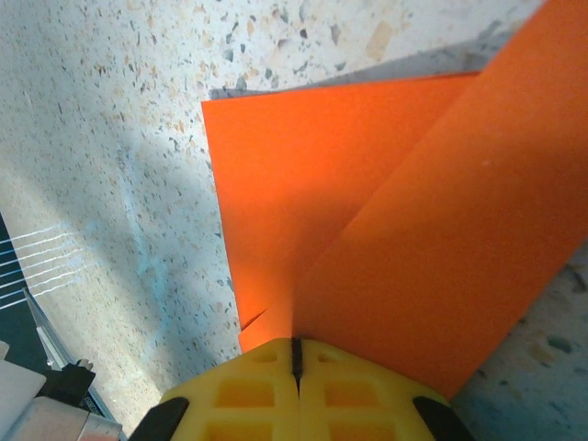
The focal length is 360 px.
how far away is point 135,159 from the camera in this shot
Options: 6.4cm | 13.0cm
-> 13.0cm
Would you say point 437,250 sits under 9cm away from the camera?
Options: Yes | No
-> Yes
Is point 409,318 less than 3cm from the camera?
Options: Yes | No
-> No
As seen in the photo, which lies farther from the camera: point 90,155 or point 313,385?
Options: point 90,155 | point 313,385
-> point 90,155
